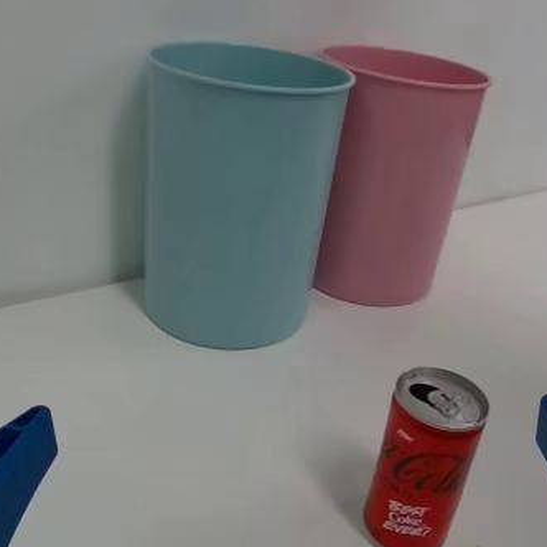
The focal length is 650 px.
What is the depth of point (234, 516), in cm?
39.0
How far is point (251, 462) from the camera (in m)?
0.431
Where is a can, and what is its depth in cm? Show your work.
Pixel: (425, 486)
Edges: (378, 451), (467, 476)
Apparent size = √((467 - 378)² + (476 - 451)²) = 92 px
True size ≈ 5.0 cm
Depth = focal length × true size / apparent size = 650 × 5.0 / 92 = 35.3 cm
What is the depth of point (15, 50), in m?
0.480
